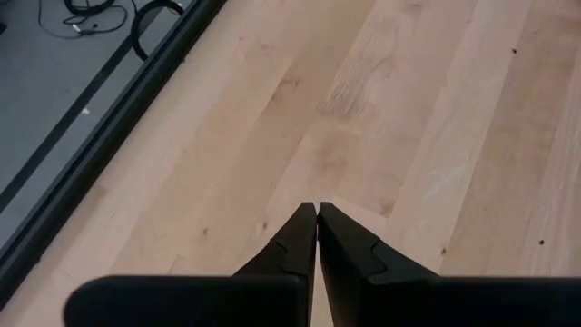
real distance the spot at pixel x=50, y=92 to the spot at pixel x=7, y=171 ... 42 cm
the spot at pixel x=81, y=79 range from camera ... 146 cm
the spot at pixel x=78, y=118 vs the spot at pixel x=162, y=113 nearer ... The spot at pixel x=162, y=113
the spot at pixel x=285, y=128 camera range ... 27 cm
estimated depth of the spot at pixel x=318, y=149 ... 26 cm
